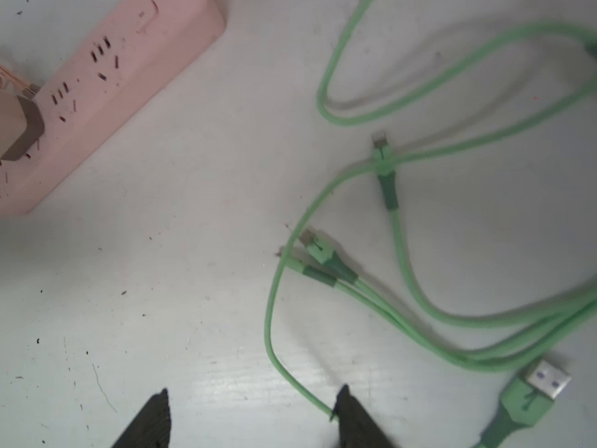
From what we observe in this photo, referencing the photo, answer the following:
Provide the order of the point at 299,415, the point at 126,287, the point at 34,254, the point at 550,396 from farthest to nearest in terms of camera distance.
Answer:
1. the point at 34,254
2. the point at 126,287
3. the point at 299,415
4. the point at 550,396

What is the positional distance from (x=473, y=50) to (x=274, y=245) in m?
0.137

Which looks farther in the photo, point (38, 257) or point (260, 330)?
point (38, 257)

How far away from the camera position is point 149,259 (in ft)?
0.688

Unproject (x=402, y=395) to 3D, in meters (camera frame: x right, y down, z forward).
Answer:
(0.056, 0.088, 0.178)

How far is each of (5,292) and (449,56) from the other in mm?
376

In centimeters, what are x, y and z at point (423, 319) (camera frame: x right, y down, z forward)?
(6.4, 4.8, 17.5)

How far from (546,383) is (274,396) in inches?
5.41

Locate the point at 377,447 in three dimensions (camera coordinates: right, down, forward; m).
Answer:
(0.018, 0.048, 0.073)

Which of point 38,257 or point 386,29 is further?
point 38,257

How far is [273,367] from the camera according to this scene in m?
0.192

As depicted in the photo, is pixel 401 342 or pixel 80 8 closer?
pixel 401 342

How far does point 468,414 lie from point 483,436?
1.1 cm

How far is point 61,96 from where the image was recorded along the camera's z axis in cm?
19.4

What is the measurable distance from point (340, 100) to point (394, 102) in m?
0.028

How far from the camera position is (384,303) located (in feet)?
0.580

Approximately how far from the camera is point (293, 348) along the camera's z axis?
189 mm

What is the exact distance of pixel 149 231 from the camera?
0.210 m

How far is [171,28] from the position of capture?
0.176 meters

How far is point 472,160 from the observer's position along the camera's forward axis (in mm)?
170

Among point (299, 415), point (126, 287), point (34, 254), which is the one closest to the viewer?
point (299, 415)

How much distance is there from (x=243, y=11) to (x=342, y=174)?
4.51 inches

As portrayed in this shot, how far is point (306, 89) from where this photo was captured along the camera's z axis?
18.6cm
